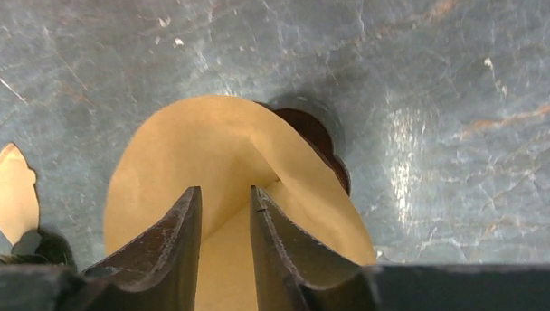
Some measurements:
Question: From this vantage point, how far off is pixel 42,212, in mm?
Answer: Pixel 42,212 sits about 457 mm away.

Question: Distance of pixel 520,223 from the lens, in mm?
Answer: It's roughly 347 mm from the lens.

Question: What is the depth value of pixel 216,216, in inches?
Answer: Estimated at 7.4 in.

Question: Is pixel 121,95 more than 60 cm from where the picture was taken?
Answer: no

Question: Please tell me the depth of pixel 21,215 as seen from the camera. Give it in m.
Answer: Roughly 0.463 m.

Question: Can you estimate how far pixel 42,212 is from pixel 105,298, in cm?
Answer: I get 50.0 cm.

